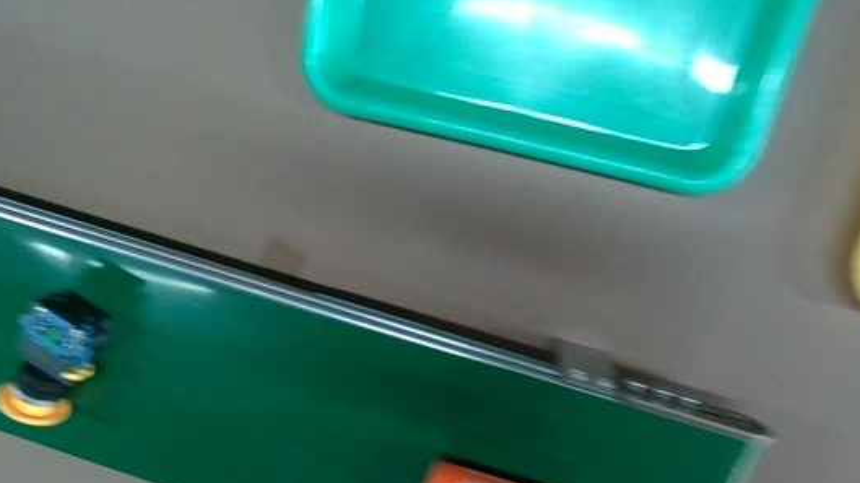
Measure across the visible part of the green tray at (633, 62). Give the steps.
True size ≈ 25.5 cm
Edges: (304, 69), (790, 69)
Size in the image = 790 - 304 = 486 px
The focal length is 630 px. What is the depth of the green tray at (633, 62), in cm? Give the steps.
Distance from the camera = focal length · true size / size in the image = 630 · 25.5 / 486 = 33.1 cm
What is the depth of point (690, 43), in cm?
33.2
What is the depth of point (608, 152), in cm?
34.6
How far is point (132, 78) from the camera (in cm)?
39.6
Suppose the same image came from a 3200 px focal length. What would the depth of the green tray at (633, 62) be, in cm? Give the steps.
Distance from the camera = focal length · true size / size in the image = 3200 · 25.5 / 486 = 167.9 cm
